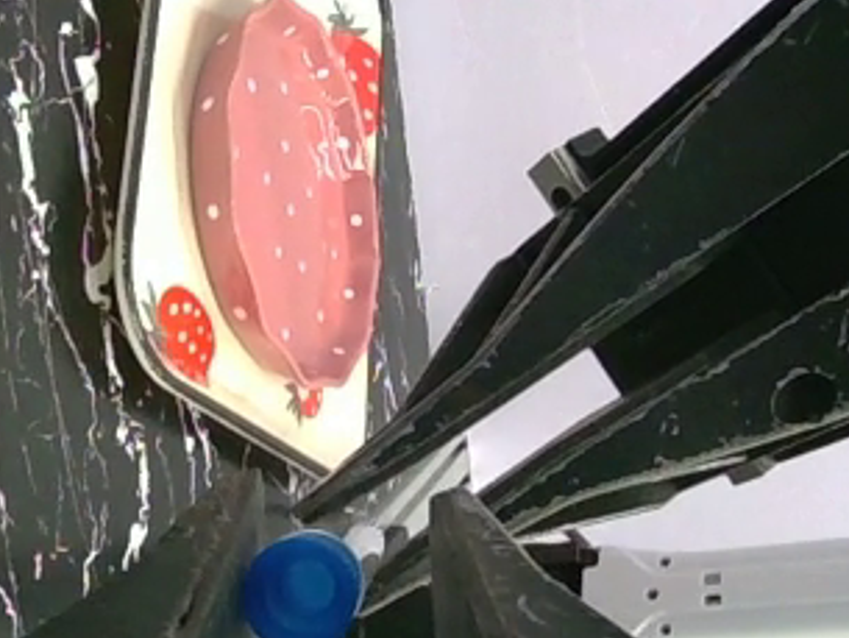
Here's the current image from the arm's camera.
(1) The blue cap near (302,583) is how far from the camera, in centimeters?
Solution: 12.2 cm.
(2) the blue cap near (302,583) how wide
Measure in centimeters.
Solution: 1.4 cm.
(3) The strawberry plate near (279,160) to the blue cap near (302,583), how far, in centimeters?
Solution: 44.2 cm.
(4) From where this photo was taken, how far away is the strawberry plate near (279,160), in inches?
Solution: 21.4 in.
